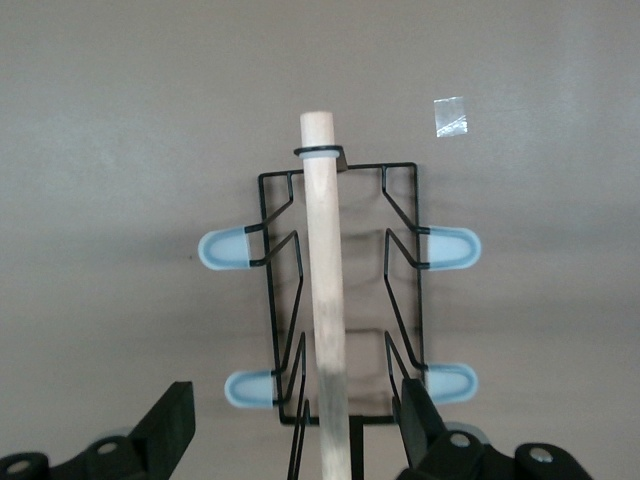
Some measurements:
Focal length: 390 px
<question>The point at (x=37, y=340) is less than 500 millimeters from camera, true? Return a boolean.</question>
<answer>true</answer>
<question>what is distance between the point at (x=610, y=447) and the point at (x=448, y=22)
Reply in plain English.</question>
<answer>Close to 387 millimeters.</answer>
<question>Depth-wise, which is further back, the point at (x=158, y=456) or the point at (x=448, y=22)? Reply in plain English.</question>
<answer>The point at (x=448, y=22), by depth.</answer>
<question>What's the depth of the point at (x=610, y=447) in this frame? Reply in plain English.</question>
<answer>That's 340 millimeters.</answer>
<question>Is it the case that the point at (x=576, y=136) is closer to the camera than the point at (x=12, y=232)? Return a boolean.</question>
<answer>true</answer>
<question>How much distance separates the camera from the point at (x=597, y=408)? Reply in plain English.</question>
<answer>Roughly 335 millimeters.</answer>
